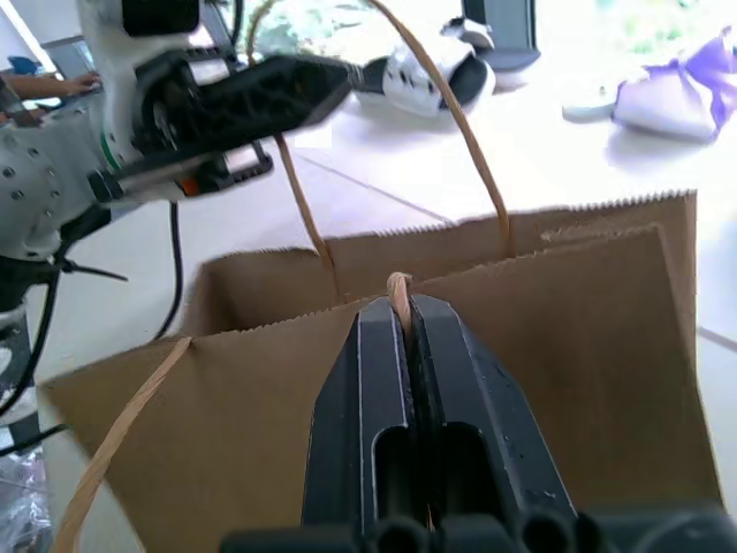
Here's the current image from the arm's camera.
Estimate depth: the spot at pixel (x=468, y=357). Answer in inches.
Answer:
roughly 2.8 inches
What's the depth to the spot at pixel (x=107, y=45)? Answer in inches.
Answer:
roughly 7.4 inches
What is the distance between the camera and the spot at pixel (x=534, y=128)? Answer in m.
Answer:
roughly 0.504 meters
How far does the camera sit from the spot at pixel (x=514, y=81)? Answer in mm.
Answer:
roughly 598 millimeters
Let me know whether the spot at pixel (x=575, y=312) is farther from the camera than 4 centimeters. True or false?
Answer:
true
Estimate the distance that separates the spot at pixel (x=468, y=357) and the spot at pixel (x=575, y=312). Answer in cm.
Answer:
roughly 3.7 centimeters
